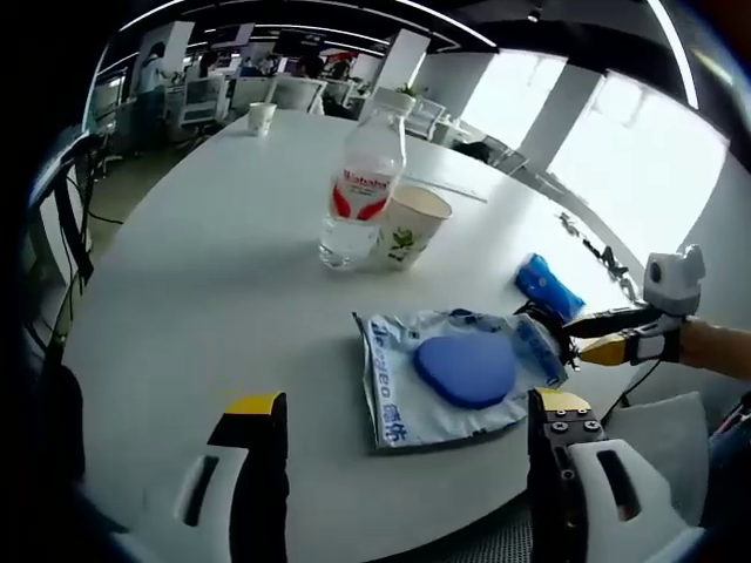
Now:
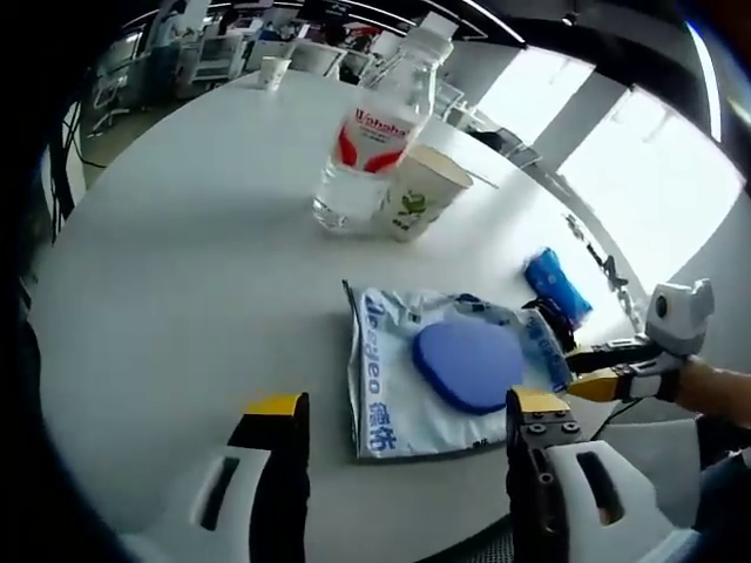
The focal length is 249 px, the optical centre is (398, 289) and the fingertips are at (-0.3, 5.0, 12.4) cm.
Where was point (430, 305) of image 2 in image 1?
[426, 323]
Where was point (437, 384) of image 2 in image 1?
[437, 386]
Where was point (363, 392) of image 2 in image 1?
[377, 397]
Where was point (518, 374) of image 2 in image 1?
[511, 372]
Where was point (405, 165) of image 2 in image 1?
[391, 208]
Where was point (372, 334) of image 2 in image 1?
[380, 351]
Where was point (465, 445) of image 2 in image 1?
[466, 434]
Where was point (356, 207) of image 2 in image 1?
[354, 248]
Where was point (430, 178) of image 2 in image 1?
[413, 216]
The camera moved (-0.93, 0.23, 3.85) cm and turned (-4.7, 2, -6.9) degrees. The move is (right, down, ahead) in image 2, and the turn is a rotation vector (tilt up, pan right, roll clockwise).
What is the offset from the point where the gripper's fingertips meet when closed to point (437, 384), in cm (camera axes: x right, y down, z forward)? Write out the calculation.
Match in image 1: (437, 386)
Lens distortion: small
Corrected for the turn = (437, 386) rotated by (4.7, -2, 6.9) degrees = (417, 366)
Disparity in x = 417 - 437 = -20 px
Pixels from centre = 417 - 398 = 19 px
Depth = (focal length × move right - pixels from centre × move ahead) / disparity = (249 × (-0.93) - 19 × 3.85) / (-20) = (-231.57 - 73.15) / (-20) = -304.72 / (-20) = 15.2 cm
Right of the camera ≈ 2.5 cm
Down from the camera ≈ 6.1 cm
From the fingertips = (right, down, depth) - fingertips = (2.5, 6.1, 15.2) - (-0.3, 5.0, 12.4) = (2.8, 1.1, 2.8) cm
Between the fingers? no
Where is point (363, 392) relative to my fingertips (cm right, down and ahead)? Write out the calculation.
Match in image 1: (377, 397)
Lens distortion: too large to triangulate
Depth ≈ 12.4 cm
Right of the camera ≈ -1.8 cm
Down from the camera ≈ 5.5 cm
From the fingertips = (right, down, depth) - fingertips = (-1.8, 5.5, 12.4) - (-0.3, 5.0, 12.4) = (-1.5, 0.5, 0.0) cm
Between the fingers? yes
